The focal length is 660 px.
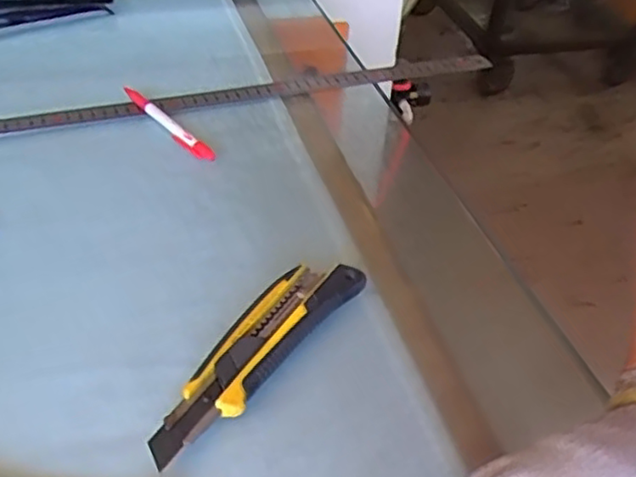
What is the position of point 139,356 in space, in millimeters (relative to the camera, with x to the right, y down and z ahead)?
(-104, 69, 384)

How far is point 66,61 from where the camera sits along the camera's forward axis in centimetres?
74.0

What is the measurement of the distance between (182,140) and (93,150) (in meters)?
0.072

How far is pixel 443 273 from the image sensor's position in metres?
2.145

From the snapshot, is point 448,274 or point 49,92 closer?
point 49,92

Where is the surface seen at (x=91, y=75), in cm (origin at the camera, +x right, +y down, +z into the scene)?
(-26.4, -18.9, 76.4)

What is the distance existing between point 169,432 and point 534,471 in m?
0.173

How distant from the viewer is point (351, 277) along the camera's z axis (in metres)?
0.411

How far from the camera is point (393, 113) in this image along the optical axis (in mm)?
1075

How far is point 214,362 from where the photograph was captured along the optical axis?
353mm

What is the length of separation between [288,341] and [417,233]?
1890mm

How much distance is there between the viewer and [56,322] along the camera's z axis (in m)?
0.400

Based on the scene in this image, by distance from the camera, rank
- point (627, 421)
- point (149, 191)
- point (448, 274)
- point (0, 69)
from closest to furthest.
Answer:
point (627, 421) < point (149, 191) < point (0, 69) < point (448, 274)

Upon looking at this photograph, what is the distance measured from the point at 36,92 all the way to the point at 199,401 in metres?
0.541

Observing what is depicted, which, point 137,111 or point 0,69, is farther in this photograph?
point 0,69

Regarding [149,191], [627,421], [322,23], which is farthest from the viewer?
[322,23]

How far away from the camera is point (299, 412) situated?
346 millimetres

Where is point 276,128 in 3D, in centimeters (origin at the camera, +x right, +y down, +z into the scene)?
(-3.6, -9.5, 56.8)

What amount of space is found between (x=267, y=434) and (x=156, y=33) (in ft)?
2.019

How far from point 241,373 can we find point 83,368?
9.7cm

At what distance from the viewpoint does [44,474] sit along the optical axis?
12.60 inches

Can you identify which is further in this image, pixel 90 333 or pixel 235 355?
pixel 90 333

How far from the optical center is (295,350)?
373mm
